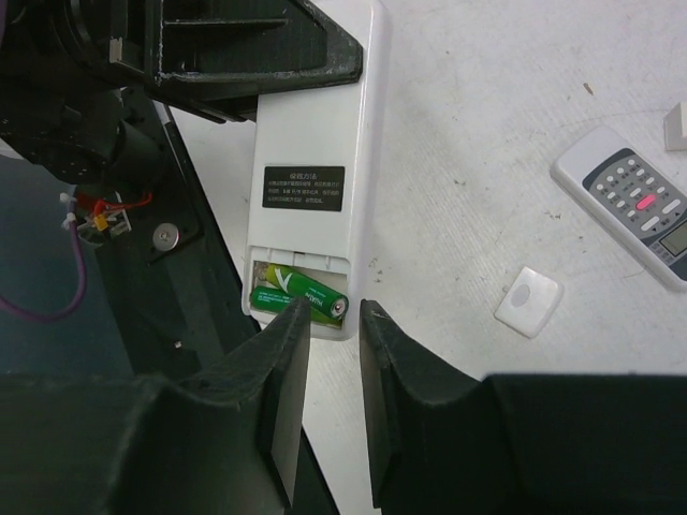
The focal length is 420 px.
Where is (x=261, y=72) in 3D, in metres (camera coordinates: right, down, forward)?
(-0.032, -0.074, 0.169)

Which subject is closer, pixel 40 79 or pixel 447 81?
pixel 40 79

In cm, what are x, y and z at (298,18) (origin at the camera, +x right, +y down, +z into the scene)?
(-1.6, -9.2, 16.3)

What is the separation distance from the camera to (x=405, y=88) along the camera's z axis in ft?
1.274

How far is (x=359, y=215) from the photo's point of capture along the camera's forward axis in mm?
158

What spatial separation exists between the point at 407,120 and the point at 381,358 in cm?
32.8

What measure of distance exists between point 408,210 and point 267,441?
0.311 m

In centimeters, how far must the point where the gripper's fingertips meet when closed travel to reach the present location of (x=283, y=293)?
3.0

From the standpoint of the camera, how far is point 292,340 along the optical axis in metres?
0.106

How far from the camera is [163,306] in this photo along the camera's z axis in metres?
0.409

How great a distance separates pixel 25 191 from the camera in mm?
482

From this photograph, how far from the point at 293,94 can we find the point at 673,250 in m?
0.291

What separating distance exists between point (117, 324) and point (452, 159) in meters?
0.358

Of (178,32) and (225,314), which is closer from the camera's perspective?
(178,32)

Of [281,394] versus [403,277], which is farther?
[403,277]

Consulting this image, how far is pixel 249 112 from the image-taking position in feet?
0.653

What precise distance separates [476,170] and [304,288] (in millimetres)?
248

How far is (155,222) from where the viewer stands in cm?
42.2

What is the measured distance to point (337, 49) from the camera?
6.17 inches

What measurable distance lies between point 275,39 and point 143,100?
0.354 metres

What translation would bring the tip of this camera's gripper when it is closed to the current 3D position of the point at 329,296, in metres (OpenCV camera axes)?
(-0.002, -0.003, 0.011)

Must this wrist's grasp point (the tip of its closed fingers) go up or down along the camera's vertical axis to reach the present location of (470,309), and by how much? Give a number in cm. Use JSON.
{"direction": "down", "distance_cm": 2.4}

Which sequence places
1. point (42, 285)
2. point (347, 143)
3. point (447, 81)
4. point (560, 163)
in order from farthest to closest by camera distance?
point (42, 285)
point (447, 81)
point (560, 163)
point (347, 143)

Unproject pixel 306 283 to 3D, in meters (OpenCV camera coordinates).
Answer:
(-0.014, 0.011, 0.165)

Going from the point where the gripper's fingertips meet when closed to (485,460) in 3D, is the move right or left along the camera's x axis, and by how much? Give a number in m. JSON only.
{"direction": "right", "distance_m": 0.016}

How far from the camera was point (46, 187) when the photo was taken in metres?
0.476

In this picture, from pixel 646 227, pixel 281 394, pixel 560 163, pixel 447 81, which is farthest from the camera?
pixel 447 81
